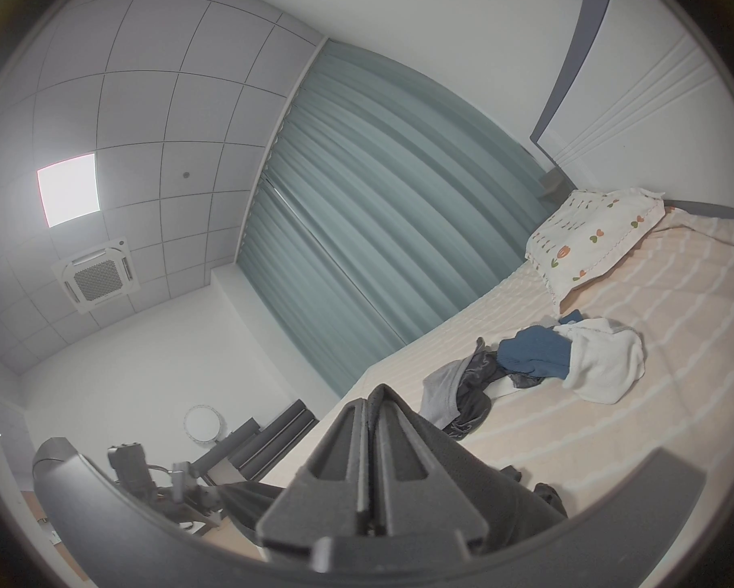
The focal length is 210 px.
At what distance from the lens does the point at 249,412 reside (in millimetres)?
2365

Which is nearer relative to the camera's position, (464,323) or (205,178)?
(464,323)

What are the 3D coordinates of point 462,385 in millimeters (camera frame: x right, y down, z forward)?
(212, 202, 417)

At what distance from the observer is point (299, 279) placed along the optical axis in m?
2.394

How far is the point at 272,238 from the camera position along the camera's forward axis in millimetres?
2416

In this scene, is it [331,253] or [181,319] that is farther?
[181,319]

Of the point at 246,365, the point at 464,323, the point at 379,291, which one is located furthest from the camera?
the point at 246,365

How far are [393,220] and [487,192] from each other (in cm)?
71.6

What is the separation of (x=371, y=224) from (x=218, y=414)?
2.931 meters

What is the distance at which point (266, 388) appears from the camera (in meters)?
2.680

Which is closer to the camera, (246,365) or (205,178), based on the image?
(205,178)

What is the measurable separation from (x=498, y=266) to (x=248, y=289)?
10.715 ft

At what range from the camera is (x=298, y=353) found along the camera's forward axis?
2.927m

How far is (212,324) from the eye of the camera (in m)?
2.722

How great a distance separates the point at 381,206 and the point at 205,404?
122.56 inches

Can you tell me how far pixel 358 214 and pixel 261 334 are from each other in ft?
7.156

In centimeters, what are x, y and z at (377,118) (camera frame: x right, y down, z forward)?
(8.8, -135.4, 131.6)

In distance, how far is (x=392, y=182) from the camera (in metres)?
1.465

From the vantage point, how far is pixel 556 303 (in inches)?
17.55

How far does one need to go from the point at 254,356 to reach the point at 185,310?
1.312m

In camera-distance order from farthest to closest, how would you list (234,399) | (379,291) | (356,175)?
1. (234,399)
2. (379,291)
3. (356,175)

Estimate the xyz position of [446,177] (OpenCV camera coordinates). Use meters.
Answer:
(0.544, -0.795, 1.269)

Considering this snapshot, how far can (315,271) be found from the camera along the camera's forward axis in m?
2.200
